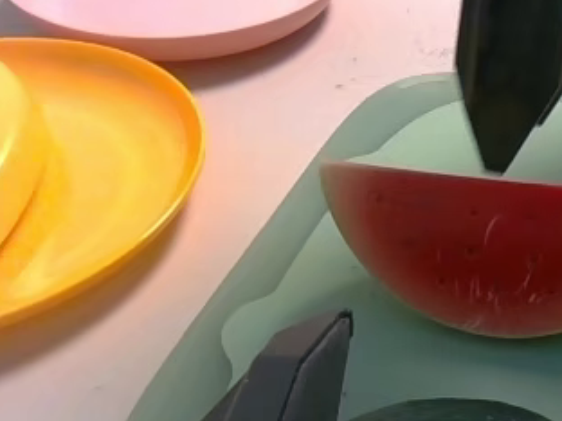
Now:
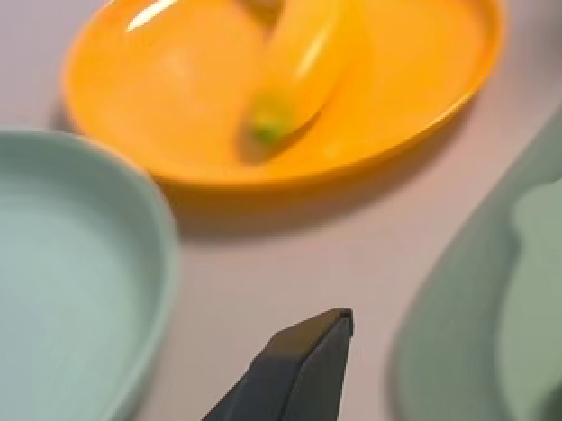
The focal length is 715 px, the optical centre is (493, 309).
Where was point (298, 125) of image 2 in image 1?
out of view
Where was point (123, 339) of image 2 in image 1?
out of view
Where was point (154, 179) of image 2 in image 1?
out of view
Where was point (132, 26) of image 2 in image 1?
out of view
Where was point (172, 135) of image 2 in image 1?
out of view
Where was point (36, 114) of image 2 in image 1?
out of view
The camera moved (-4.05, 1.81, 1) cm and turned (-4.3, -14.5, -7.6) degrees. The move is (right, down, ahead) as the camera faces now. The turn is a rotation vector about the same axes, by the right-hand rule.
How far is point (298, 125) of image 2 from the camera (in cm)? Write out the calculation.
Same point in image 1: out of view, so can't triangulate
Depth by eye ≈ 31.5 cm
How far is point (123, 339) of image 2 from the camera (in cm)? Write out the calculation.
Same point in image 1: out of view, so can't triangulate
Depth by eye ≈ 26.6 cm
